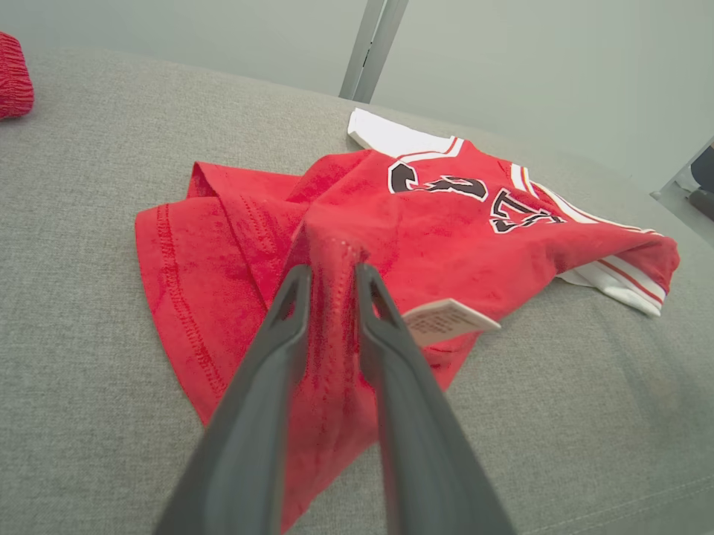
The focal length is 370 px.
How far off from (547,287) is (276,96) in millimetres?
324

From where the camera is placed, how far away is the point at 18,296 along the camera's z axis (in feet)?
0.498

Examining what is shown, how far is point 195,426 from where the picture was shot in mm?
153

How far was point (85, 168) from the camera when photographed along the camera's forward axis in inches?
8.32

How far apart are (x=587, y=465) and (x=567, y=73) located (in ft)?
3.024

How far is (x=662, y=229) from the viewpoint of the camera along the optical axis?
1.655 feet

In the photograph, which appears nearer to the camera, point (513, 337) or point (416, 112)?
point (513, 337)

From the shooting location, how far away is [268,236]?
0.646 ft

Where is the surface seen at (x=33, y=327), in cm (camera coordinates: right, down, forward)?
(-14.6, 2.8, 14.7)

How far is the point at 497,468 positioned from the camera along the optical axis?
201mm

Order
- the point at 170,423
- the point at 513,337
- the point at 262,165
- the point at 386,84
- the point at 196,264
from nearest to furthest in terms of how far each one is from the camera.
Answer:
the point at 170,423 → the point at 196,264 → the point at 513,337 → the point at 262,165 → the point at 386,84

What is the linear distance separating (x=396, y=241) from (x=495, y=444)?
0.123m

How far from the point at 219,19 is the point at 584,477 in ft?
2.509

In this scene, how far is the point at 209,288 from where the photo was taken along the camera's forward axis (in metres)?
0.185

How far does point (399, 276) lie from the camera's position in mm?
197

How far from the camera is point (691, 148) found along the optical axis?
45.65 inches

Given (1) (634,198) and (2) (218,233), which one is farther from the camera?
(1) (634,198)

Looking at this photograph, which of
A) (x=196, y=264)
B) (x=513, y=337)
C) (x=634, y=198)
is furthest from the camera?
(x=634, y=198)

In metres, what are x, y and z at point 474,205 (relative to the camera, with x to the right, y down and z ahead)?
(0.082, -0.044, 0.266)

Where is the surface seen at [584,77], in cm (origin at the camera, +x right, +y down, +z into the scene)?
(53.2, -44.7, 88.2)

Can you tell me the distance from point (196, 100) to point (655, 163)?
137.2cm

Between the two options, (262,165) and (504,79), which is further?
(504,79)

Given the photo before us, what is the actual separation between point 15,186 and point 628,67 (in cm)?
118.0
